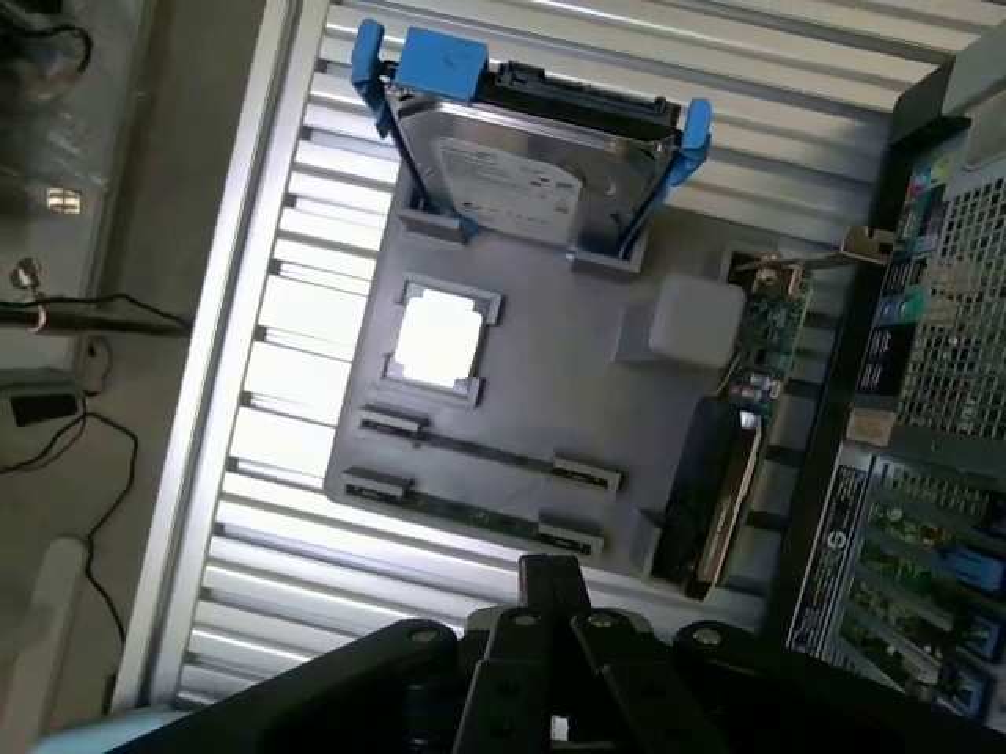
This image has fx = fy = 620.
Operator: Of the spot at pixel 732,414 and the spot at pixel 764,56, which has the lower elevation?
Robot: The spot at pixel 764,56.
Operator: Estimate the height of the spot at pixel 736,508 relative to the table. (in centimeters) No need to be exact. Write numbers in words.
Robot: Seven centimetres.
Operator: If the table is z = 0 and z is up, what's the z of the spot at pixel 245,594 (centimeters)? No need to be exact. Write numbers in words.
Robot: Zero centimetres.
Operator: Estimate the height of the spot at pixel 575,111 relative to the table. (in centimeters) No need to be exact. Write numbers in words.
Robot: Fifteen centimetres.
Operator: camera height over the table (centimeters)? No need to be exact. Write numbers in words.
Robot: Thirty-six centimetres.
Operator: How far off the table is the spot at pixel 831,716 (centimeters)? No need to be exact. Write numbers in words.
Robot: Twenty-seven centimetres.
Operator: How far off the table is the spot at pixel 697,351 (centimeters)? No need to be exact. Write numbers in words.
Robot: Fourteen centimetres.
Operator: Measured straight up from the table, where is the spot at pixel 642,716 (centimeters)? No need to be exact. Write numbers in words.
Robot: Twenty-eight centimetres.
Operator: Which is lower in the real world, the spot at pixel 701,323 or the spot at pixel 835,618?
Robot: The spot at pixel 835,618.
